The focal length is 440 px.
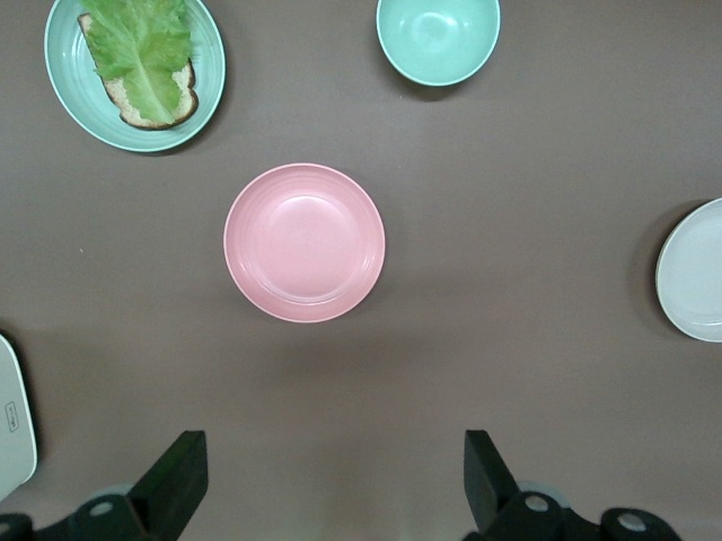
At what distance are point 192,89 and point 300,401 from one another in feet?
1.378

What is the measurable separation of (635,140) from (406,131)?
0.959ft

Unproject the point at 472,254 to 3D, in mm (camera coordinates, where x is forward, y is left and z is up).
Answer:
(572, -141, 28)

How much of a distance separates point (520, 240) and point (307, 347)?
315mm

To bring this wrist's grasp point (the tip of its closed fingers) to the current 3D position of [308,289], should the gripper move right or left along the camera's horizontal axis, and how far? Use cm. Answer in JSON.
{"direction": "left", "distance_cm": 6.3}

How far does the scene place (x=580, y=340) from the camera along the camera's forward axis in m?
0.598

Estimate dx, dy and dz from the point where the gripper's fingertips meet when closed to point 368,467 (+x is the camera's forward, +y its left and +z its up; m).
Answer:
(0.459, -0.016, -0.213)

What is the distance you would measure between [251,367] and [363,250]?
222 mm

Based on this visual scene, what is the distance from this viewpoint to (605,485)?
641 mm

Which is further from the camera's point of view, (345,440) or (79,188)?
(345,440)

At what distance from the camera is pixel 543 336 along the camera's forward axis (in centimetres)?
59.5

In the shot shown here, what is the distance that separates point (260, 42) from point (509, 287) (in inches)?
17.21

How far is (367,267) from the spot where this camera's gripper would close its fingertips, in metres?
0.398

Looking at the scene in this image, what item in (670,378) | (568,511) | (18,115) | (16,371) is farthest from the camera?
(670,378)

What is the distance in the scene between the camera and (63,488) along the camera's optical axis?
616 mm

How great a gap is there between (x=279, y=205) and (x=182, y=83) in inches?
6.95

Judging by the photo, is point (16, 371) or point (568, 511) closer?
point (568, 511)

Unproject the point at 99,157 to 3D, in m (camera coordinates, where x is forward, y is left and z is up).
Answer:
(0.534, 0.326, 0.146)

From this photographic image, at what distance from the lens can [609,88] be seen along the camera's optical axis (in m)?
0.537

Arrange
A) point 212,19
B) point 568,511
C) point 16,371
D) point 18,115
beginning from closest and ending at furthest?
point 568,511 → point 212,19 → point 18,115 → point 16,371

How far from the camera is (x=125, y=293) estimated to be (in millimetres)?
567

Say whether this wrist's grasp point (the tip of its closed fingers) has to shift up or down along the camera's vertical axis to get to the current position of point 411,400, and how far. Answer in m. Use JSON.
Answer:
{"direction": "down", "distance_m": 0.112}

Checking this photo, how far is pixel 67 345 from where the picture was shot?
57.7cm

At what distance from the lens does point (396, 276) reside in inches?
22.63

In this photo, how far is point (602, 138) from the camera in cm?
54.9

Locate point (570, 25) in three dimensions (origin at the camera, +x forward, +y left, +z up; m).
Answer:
(0.522, -0.248, 0.302)

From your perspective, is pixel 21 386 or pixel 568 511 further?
pixel 21 386
